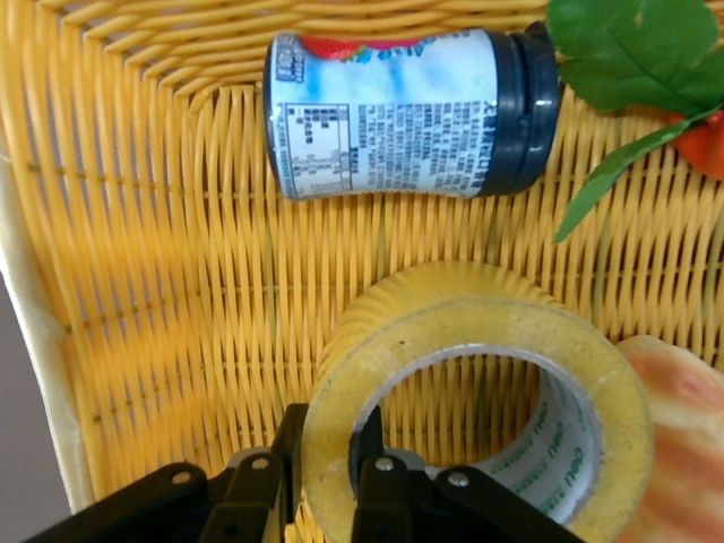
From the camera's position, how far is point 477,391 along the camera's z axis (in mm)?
187

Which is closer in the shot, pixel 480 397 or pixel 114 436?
pixel 114 436

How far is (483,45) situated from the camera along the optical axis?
0.387 feet

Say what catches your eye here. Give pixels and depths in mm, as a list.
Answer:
- tape (475, 328): 119 mm
- croissant toy (679, 441): 159 mm

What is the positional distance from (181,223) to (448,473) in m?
0.129

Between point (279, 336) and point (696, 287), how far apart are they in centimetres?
17.0

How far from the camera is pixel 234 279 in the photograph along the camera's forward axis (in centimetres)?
17.8

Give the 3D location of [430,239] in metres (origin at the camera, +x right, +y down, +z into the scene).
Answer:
(0.026, -0.013, 0.173)

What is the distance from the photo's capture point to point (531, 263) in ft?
0.567

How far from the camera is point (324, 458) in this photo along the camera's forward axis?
0.132 metres

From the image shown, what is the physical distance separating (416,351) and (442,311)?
1.3 centimetres

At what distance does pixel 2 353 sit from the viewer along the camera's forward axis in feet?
0.636

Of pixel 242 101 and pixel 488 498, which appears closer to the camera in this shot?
pixel 488 498

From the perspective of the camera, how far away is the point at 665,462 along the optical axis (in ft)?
0.537

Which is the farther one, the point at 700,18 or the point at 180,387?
the point at 180,387

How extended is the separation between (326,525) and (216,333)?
88 mm

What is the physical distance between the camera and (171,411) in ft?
0.554

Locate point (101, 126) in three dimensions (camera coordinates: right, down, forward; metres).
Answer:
(-0.083, -0.046, 0.136)
